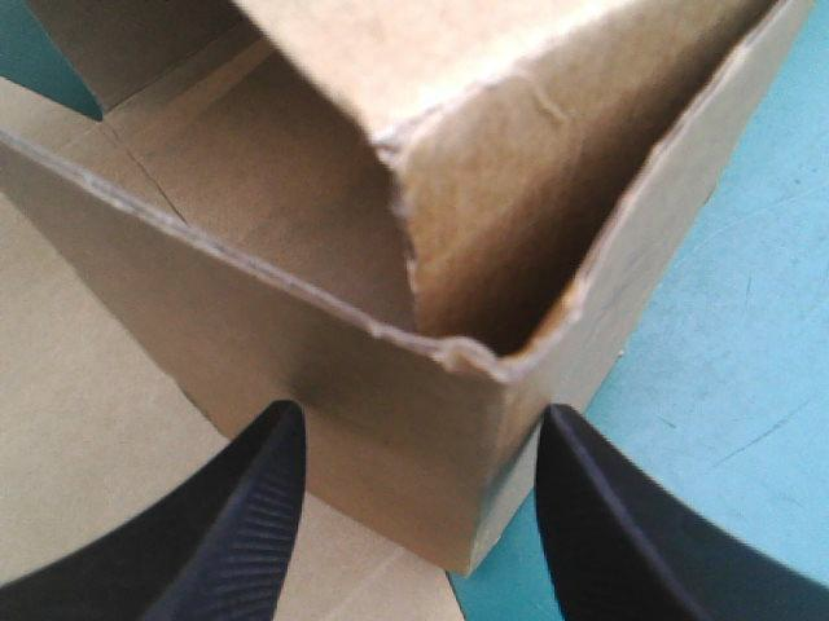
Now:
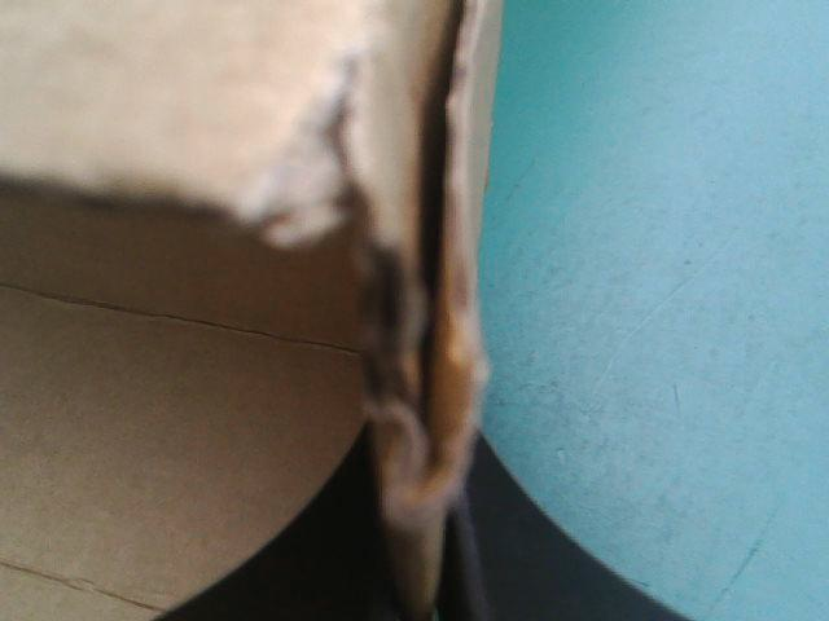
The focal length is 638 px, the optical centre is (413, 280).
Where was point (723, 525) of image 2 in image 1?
[756, 399]
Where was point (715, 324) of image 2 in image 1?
[805, 238]
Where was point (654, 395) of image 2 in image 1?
[729, 282]
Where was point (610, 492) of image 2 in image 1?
[663, 347]
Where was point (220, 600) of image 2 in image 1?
on the gripper
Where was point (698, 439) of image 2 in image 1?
[757, 327]
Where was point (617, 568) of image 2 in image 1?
[649, 406]
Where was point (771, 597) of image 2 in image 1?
[781, 465]
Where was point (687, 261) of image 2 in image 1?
[797, 180]
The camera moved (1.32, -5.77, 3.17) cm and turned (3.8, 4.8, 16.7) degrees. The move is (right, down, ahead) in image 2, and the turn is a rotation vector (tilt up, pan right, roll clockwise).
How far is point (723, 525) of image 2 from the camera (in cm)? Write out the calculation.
In image 1: (756, 399)
Lens distortion: small
Corrected for the turn = (756, 399) rotated by (-3.8, -4.8, -16.7) degrees = (718, 344)
Shift in y = 344 - 525 = -181 px
Pixels from centre = 344 - 280 = 64 px
Depth = (focal length * move down - pixels from centre * move ahead) / shift = (638 * (-5.77) - 64 * 3.17) / (-181) = (-3681.26 - 202.88) / (-181) = -3884.14 / (-181) = 21.5 cm
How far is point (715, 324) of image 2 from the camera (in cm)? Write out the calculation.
In image 1: (805, 238)
Lens distortion: small
Corrected for the turn = (805, 238) rotated by (-3.8, -4.8, -16.7) degrees = (712, 183)
Shift in y = 183 - 324 = -141 px
Pixels from centre = 183 - 280 = -97 px
Depth = (focal length * move down - pixels from centre * move ahead) / shift = (638 * (-5.77) - (-97) * 3.17) / (-141) = (-3681.26 - (-307.49)) / (-141) = -3373.77 / (-141) = 23.9 cm
